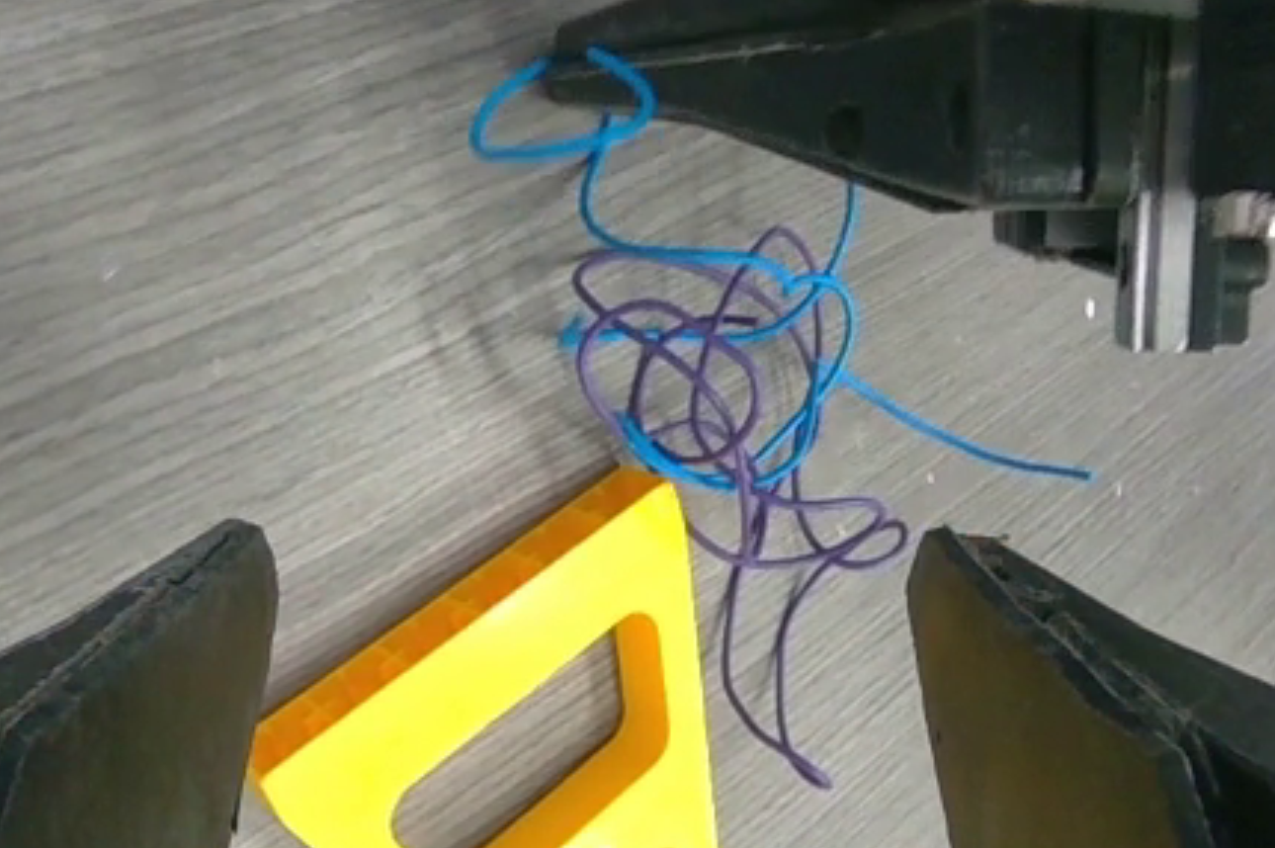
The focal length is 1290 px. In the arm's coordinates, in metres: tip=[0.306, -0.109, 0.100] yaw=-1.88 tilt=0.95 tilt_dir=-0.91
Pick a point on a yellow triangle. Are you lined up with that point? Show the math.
Yellow triangle: at (585, 579)
Where the gripper would land if it went straight down: (286, 443)
Offset right in the image ≈ 0.053 m
Offset up in the image ≈ -0.030 m
Image right, in the arm's axes = (cos(yaw), sin(yaw)) = (cos(-1.88), sin(-1.88)) = (-0.304, -0.953)
Image up, in the arm's axes = (-sin(yaw), cos(yaw)) = (0.953, -0.304)
Move = offset right × image right + offset up × image up = 0.053 × (-0.304, -0.953) + (-0.030) × (0.953, -0.304) = (-0.045, -0.041) m
New position = tip + move = (0.306, -0.109) + (-0.045, -0.041) = (0.261, -0.150) m
Distance to move = √((-0.045)² + (-0.041)²) = 0.061 m
Lined up (within 0.02 m)? 0.061 ≥ 0.02, so no
